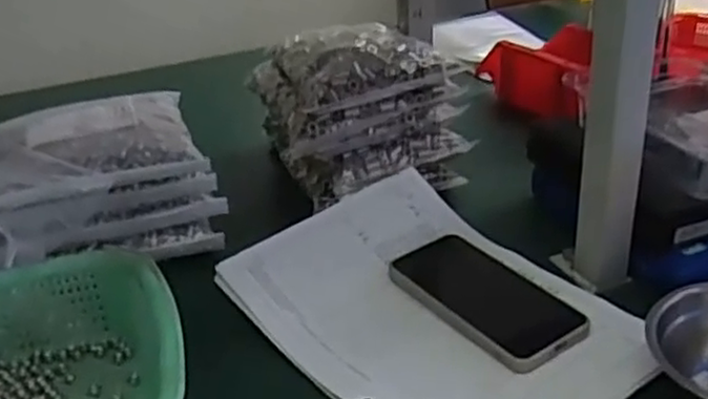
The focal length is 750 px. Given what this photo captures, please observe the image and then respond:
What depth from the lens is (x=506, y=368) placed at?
0.514 metres

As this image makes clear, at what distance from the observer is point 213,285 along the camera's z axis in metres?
0.599

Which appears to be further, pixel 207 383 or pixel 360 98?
pixel 360 98

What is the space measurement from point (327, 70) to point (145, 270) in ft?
0.811

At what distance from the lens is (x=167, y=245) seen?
0.666 meters

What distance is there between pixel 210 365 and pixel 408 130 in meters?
0.282

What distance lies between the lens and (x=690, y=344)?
48.6 centimetres

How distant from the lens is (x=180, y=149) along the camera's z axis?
2.078 ft

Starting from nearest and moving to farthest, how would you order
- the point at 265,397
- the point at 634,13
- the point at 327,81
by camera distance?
the point at 634,13 → the point at 265,397 → the point at 327,81

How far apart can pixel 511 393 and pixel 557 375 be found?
36 millimetres

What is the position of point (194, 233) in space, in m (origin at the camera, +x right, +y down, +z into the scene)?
(-0.142, 0.030, 0.672)

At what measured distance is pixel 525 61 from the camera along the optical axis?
2.770 ft

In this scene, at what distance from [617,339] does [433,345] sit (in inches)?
5.01

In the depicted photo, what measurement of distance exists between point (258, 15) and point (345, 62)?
53.4 cm

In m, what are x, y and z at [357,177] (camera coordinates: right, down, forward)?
(0.003, -0.020, 0.691)

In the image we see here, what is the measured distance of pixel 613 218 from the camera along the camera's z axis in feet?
1.846

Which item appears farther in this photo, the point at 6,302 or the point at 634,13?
the point at 6,302

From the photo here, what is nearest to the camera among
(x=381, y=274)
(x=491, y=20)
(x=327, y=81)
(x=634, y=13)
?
(x=634, y=13)

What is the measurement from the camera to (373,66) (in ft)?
2.198

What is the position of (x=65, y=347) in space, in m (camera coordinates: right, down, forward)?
(-0.218, 0.111, 0.569)

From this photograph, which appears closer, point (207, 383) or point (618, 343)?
point (618, 343)

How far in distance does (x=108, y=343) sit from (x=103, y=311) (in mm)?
25

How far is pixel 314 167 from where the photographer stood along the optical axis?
75.0cm
